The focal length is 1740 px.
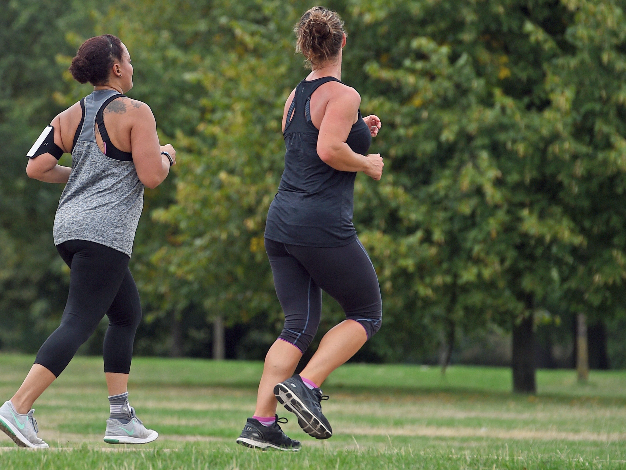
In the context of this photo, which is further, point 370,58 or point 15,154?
point 15,154

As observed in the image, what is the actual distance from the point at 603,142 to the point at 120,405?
1635 cm

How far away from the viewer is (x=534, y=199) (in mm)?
25784

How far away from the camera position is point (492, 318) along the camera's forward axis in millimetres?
27924

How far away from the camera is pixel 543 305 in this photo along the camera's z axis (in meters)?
39.5

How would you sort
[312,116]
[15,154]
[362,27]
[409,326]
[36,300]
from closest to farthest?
[312,116] < [362,27] < [409,326] < [15,154] < [36,300]

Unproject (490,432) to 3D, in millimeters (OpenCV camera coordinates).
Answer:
(1665, 1852, 16298)

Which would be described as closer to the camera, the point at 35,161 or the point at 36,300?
the point at 35,161

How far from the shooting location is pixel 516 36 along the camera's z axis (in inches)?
1084

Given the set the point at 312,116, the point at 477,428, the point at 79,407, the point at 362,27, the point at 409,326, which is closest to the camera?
the point at 312,116

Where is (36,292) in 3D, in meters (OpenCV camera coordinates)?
(-11.86, 2.47, 74.36)

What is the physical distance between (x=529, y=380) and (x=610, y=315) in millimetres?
2550

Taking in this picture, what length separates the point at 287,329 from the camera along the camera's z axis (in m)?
8.54

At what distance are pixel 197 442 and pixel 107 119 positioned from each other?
2311 mm

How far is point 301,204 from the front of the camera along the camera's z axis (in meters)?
8.50

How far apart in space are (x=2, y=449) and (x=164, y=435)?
681 centimetres

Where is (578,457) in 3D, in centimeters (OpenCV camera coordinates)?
(136, 114, 893)

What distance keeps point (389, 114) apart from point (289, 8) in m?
3.32

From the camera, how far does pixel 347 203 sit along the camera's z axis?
8.63 m

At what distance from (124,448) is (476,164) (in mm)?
17148

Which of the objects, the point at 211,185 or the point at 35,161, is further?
the point at 211,185

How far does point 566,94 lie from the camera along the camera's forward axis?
921 inches

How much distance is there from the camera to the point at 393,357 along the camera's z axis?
68815 millimetres
